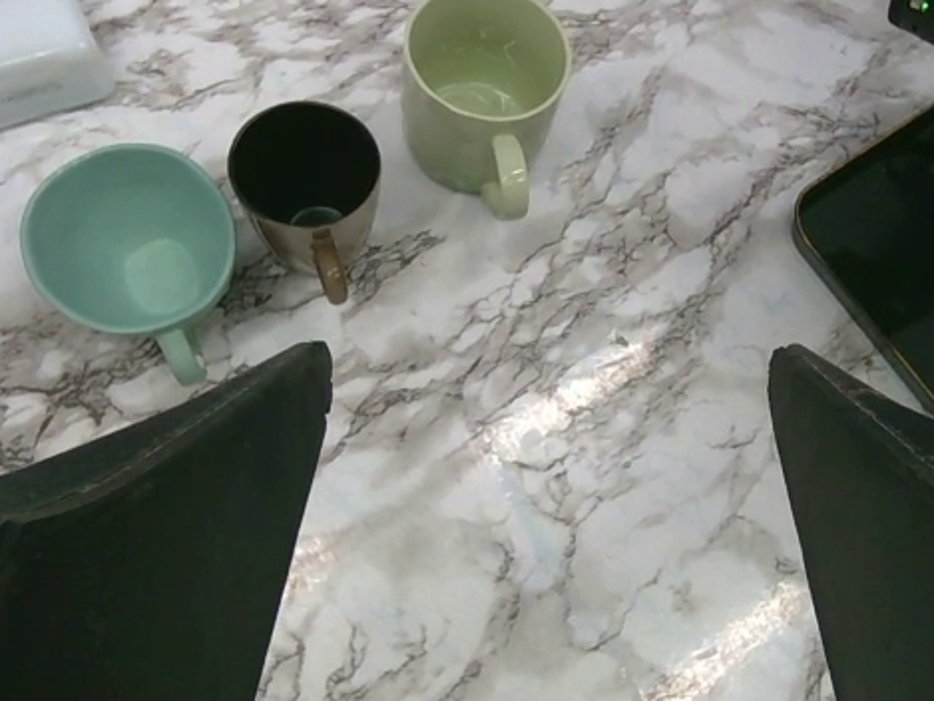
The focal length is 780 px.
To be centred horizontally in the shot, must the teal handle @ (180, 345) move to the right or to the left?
Right.
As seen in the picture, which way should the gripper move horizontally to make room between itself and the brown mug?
Right.
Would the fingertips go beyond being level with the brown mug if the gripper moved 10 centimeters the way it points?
No.
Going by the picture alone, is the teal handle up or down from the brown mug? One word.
Down.
